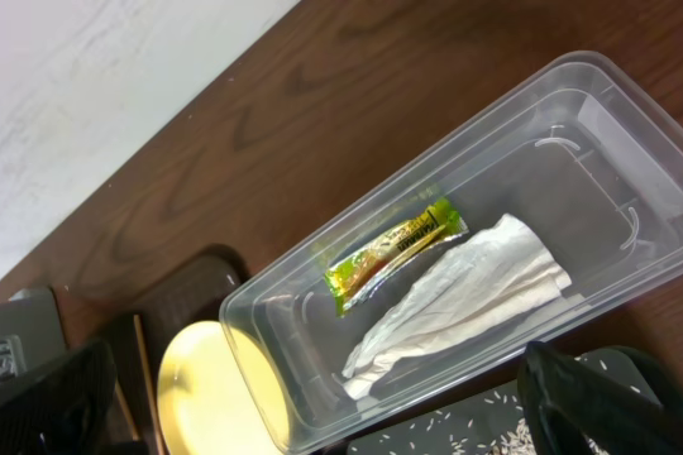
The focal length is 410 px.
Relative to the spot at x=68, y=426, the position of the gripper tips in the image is higher.
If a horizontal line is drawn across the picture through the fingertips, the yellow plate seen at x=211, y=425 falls below it.
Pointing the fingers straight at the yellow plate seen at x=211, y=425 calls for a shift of 4.4 in left and 12.5 in down.
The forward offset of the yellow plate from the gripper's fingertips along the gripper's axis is 9.7 in.
